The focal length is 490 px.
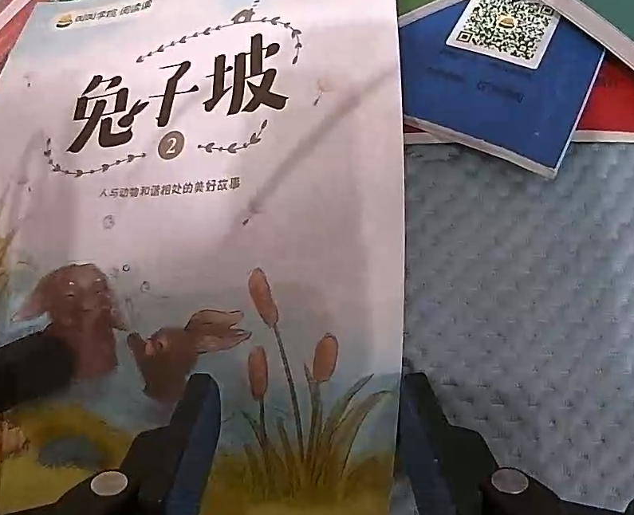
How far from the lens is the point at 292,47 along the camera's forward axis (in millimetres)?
164

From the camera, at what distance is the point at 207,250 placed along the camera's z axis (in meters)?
0.158

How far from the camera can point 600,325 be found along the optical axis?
127 mm

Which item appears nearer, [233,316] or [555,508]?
[555,508]

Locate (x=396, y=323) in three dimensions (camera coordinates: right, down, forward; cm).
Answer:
(2.2, 1.8, 13.5)

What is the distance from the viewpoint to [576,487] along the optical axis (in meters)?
0.115

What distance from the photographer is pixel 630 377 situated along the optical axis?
12.0 cm

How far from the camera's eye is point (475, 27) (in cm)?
14.4

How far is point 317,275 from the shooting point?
0.477 ft

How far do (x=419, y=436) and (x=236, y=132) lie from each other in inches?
4.66

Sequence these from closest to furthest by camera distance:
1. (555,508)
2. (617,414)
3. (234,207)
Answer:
(555,508) < (617,414) < (234,207)

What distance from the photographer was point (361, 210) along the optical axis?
14.5cm

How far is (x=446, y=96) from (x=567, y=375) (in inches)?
3.61

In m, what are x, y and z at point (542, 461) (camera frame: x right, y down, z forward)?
(0.065, 0.058, 0.121)

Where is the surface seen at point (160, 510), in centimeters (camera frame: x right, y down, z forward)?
(-2.5, 4.2, 7.0)

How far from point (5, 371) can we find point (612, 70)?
226 millimetres

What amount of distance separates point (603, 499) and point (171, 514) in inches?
4.58

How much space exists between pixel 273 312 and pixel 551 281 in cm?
8.4

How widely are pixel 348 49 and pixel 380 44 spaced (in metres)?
0.011

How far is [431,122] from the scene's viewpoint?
0.144 metres

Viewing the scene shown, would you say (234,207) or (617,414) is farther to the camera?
(234,207)

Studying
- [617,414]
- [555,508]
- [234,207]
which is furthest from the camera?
[234,207]
